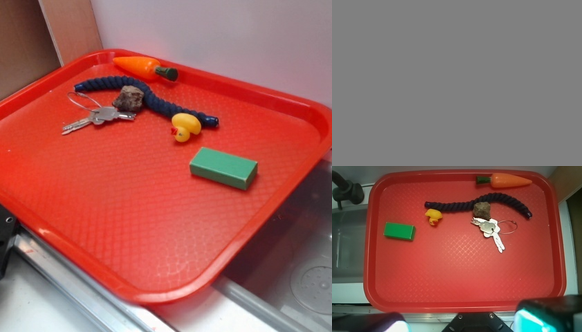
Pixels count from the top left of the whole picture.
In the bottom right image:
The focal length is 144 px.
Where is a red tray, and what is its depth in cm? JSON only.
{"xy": [462, 289], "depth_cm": 28.9}
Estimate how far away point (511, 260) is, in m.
0.297
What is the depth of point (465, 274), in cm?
29.2
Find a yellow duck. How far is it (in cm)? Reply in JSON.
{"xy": [433, 216], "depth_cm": 27.9}
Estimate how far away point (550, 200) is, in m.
0.303
